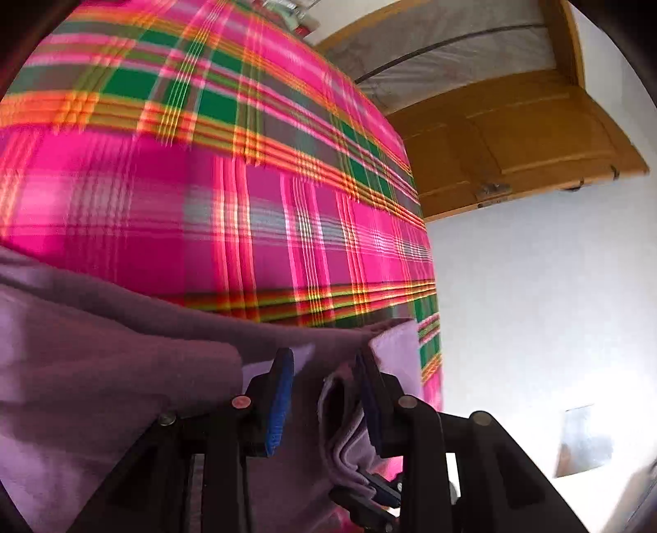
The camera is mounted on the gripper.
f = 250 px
How far back from the lens is the point at (424, 306)? ~0.419 m
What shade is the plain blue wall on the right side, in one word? White
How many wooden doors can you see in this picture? There is one wooden door visible, at the upper right.
How much further from the camera does the point at (430, 280) appear to be than the plaid sheet at (205, 185)? ~0.333 m
Roughly how far is the plaid sheet at (205, 185) from the point at (424, 306) in the actual scene? ~0.388 m
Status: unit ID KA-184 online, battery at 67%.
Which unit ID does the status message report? The unit ID reported is KA-184.
Tell me how far into the scene the point at (534, 242) sits, measured from the camera. ~0.925 m
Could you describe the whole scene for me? A black two-sided gripper is holding a bunched-up purple cloth in front of a bright plaid fabric with pink, green, yellow and orange in it. Behind it are a pale wall and a brown wooden door, and the view looks tilted.
